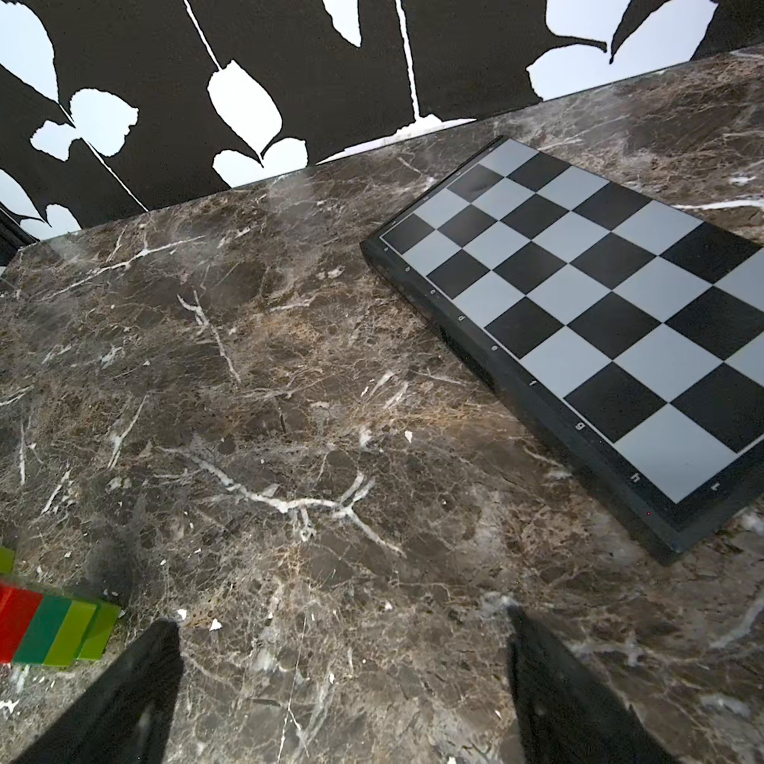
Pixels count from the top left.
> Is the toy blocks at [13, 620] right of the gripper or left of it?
For the toy blocks at [13, 620], it's left.
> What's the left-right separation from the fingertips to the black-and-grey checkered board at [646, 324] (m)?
0.160 m right.
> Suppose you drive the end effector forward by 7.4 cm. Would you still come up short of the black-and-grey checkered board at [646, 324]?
yes
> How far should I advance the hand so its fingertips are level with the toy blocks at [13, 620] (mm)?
91 mm along the approach axis.
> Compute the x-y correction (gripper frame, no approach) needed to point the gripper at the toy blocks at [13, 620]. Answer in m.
It's 0.178 m left and 0.116 m down.
